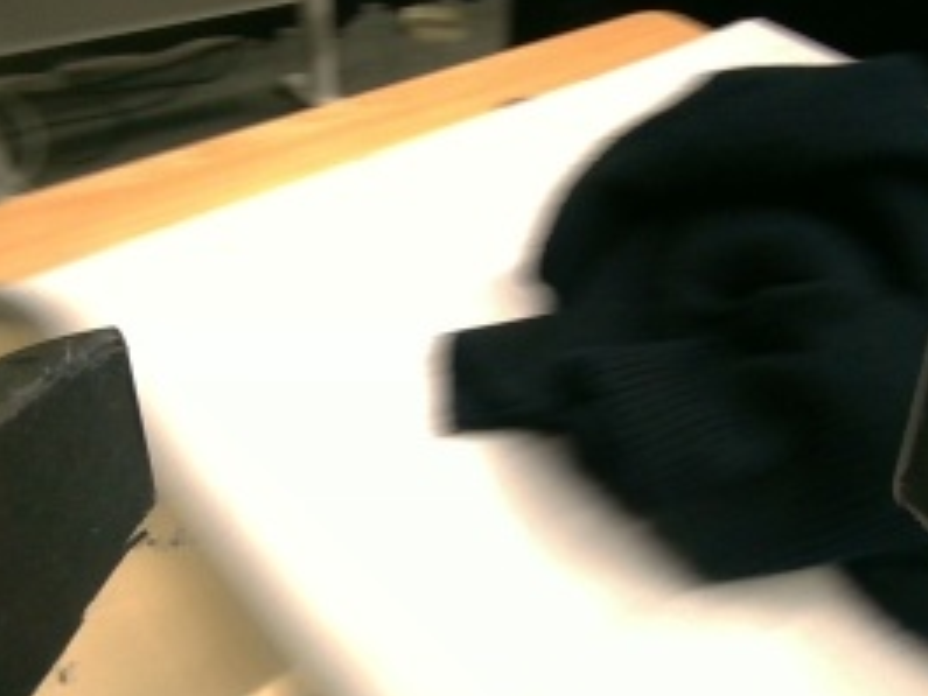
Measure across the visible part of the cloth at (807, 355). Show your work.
Actual span ≈ 19.5 cm
Edge pixels: (732, 580), (904, 66)
Span in the image = sqrt((904 - 732)^2 + (580 - 66)^2) = 542 px
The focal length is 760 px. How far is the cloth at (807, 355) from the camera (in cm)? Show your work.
Distance from the camera = focal length * actual span / span in the image = 760 * 19.5 / 542 = 27.3 cm
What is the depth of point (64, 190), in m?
0.42
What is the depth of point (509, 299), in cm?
36.9
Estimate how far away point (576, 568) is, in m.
0.27
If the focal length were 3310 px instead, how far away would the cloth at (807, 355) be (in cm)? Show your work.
Distance from the camera = focal length * actual span / span in the image = 3310 * 19.5 / 542 = 119.1 cm
